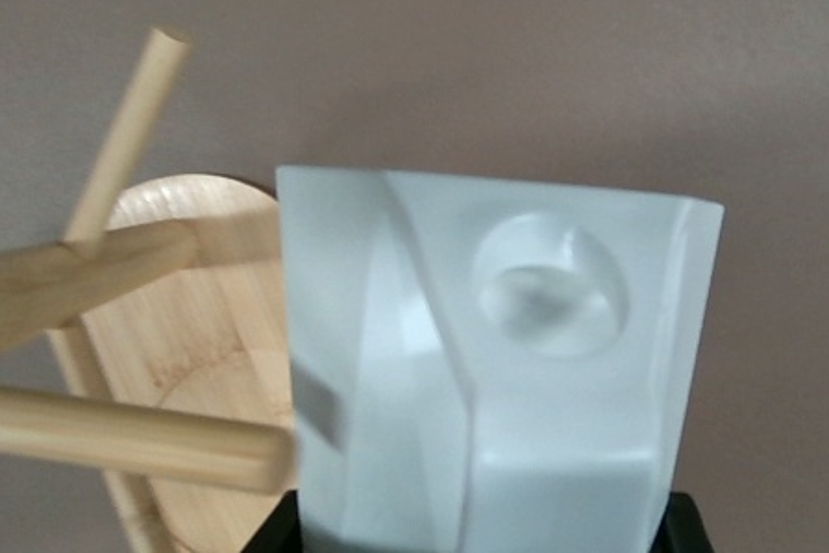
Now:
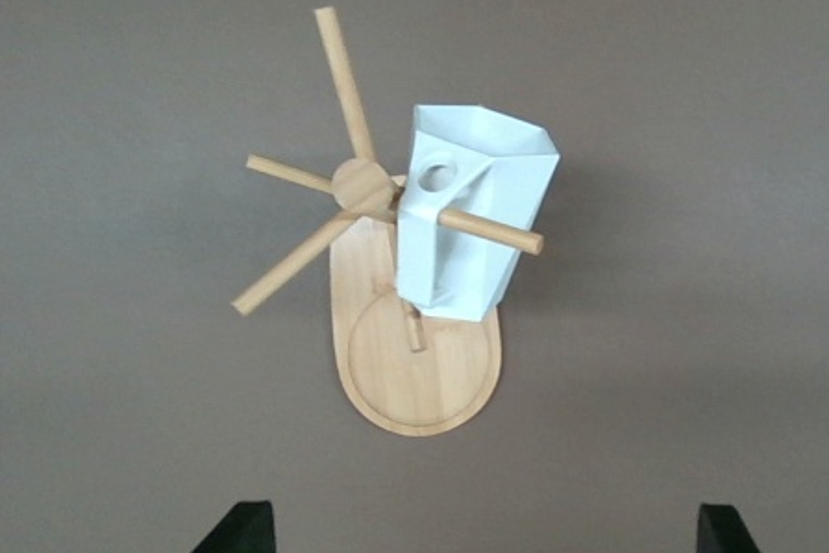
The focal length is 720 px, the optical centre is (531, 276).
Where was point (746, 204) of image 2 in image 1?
[723, 112]
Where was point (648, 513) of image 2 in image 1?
out of view
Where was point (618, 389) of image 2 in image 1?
hidden
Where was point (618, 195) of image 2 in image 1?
[526, 138]
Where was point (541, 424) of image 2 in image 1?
hidden
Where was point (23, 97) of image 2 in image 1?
out of view
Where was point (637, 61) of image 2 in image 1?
out of view
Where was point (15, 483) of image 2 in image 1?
out of view
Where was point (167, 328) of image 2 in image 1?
out of view
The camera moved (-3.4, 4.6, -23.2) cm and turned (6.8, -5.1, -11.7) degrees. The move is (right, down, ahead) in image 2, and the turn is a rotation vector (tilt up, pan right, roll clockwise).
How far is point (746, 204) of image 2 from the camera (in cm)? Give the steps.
Same point in image 1: (723, 112)
Lens distortion: small
Without the rotation = (723, 112) rotated by (-6.8, 5.1, 11.7) degrees = (811, 245)
Shift in x = 811 - 746 = 65 px
Pixels from centre = 811 - 531 = 280 px
Depth = (focal length × move right - pixels from centre × move ahead) / shift = (720 × (-3.4) - 280 × (-23.2)) / 65 = (-2448 - (-6496)) / 65 = 4048 / 65 = 62.3 cm
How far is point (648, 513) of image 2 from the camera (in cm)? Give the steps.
Same point in image 1: out of view, so can't triangulate
Depth by eye ≈ 63.8 cm
